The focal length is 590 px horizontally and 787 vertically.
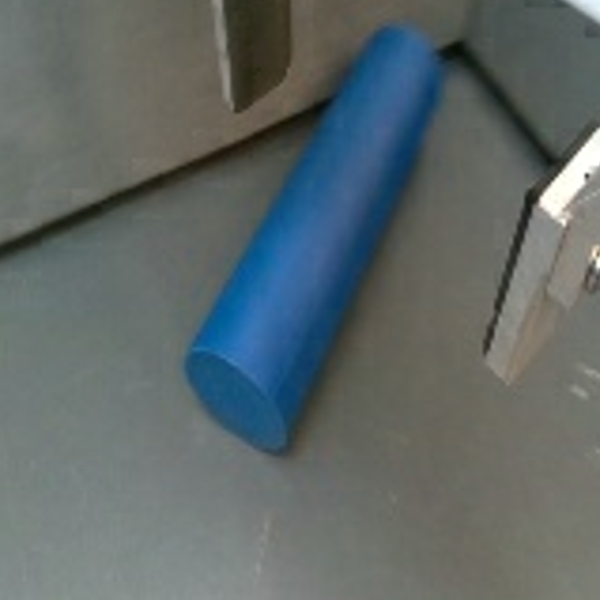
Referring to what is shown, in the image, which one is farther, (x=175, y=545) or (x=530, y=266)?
(x=175, y=545)

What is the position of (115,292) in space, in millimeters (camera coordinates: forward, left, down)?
(251, 77, -2)

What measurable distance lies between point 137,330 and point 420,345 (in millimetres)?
114

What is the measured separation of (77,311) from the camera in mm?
247

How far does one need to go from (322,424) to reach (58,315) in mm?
114

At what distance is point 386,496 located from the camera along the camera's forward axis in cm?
20.7

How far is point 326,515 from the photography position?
0.20 metres

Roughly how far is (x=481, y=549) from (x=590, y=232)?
0.12 metres

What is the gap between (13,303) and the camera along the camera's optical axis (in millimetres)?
250

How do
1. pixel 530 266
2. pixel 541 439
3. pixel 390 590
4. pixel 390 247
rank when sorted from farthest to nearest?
pixel 390 247
pixel 541 439
pixel 390 590
pixel 530 266

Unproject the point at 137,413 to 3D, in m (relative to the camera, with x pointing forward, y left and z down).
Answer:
(0.225, 0.061, 0.032)

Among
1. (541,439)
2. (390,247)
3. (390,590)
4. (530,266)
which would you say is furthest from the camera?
(390,247)

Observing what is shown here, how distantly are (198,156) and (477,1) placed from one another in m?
0.16

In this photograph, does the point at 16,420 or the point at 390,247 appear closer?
the point at 16,420

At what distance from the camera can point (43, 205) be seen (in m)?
0.26

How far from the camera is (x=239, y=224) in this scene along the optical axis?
267 millimetres

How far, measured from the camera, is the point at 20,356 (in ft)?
0.78

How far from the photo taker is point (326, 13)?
28.7 cm

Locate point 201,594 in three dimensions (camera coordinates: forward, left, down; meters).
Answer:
(0.194, 0.032, 0.072)

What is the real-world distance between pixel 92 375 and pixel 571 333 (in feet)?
0.63

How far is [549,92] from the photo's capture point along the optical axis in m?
0.28
